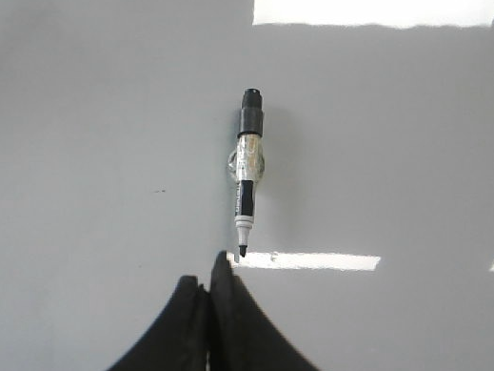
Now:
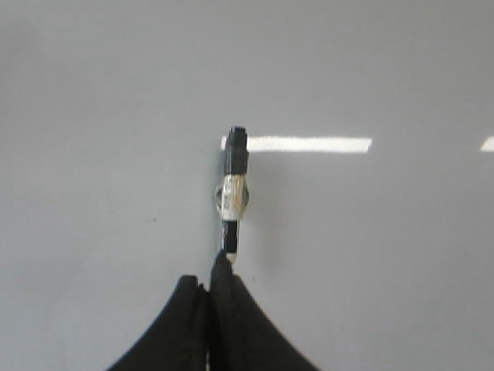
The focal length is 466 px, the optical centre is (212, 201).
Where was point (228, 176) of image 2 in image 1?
[243, 137]
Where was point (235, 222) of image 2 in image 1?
[251, 184]
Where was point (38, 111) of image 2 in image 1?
[51, 80]
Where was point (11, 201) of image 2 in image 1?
[13, 167]
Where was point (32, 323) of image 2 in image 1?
[19, 303]
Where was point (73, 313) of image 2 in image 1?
[67, 291]
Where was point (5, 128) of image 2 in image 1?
[15, 96]
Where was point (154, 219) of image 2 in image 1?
[163, 189]
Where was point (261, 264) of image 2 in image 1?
[280, 239]
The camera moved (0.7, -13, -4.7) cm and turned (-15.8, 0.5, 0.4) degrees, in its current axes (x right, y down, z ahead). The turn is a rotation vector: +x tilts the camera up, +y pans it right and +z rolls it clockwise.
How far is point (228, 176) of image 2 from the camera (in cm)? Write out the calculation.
Match in image 1: (243, 137)
Lens distortion: small
With the camera's turn undone = (243, 137) rotated by (15.8, -0.5, -0.4) degrees = (240, -3)
Disparity in y = -3 − 176 = -179 px
Pixels from centre = -3 − 201 = -204 px
Depth = (focal length × move down − pixels from centre × move ahead) / disparity = (466 × (-13) − (-204) × (-4.7)) / (-179) = (-6058 − 958.8) / (-179) = -7016.8 / (-179) = 39.2 cm
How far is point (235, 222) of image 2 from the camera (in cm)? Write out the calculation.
Match in image 1: (251, 184)
Lens distortion: small
With the camera's turn undone = (251, 184) rotated by (15.8, -0.5, -0.4) degrees = (248, 50)
Disparity in y = 50 − 222 = -172 px
Pixels from centre = 50 − 201 = -151 px
Depth = (focal length × move down − pixels from centre × move ahead) / disparity = (466 × (-13) − (-151) × (-4.7)) / (-172) = (-6058 − 709.7) / (-172) = -6767.7 / (-172) = 39.3 cm
